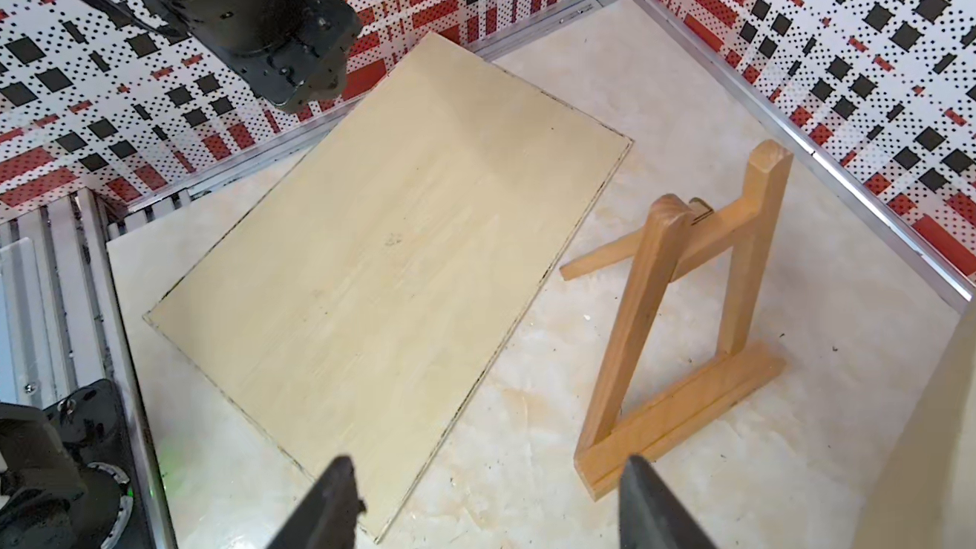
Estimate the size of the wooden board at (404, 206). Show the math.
Physical span ~ 45.3 cm
Edge pixels: (263, 429), (495, 66)
Apparent span = sqrt((495 - 263)**2 + (429 - 66)**2) = 431 px
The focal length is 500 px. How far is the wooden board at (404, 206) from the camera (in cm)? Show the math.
Distance = focal length * physical span / apparent span = 500 * 45.3 / 431 = 52.6 cm
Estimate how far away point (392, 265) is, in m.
0.511
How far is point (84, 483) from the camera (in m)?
0.365
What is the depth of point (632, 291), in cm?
28.4
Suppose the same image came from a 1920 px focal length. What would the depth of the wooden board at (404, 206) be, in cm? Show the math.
Distance = focal length * physical span / apparent span = 1920 * 45.3 / 431 = 201.8 cm
